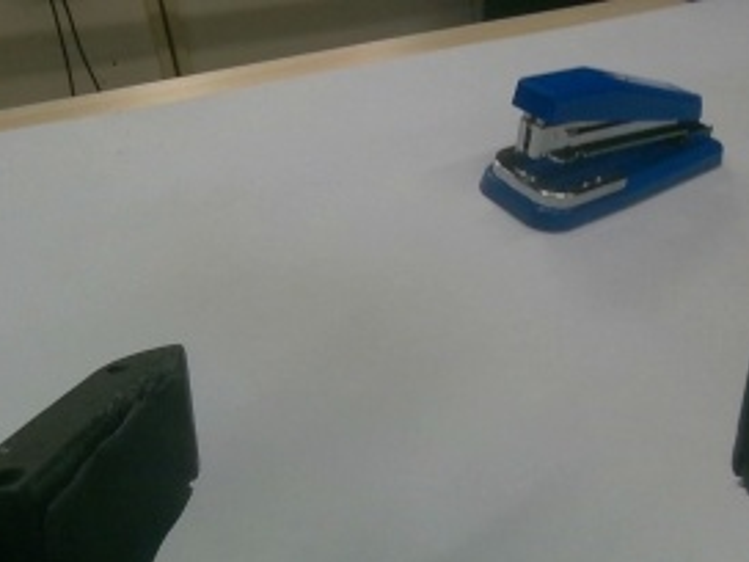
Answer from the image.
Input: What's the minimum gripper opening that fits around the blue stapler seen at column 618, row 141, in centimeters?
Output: approximately 6.6 centimeters
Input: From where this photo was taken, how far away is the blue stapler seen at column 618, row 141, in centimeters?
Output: approximately 28.6 centimeters
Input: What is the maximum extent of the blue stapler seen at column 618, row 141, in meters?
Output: approximately 0.116 meters
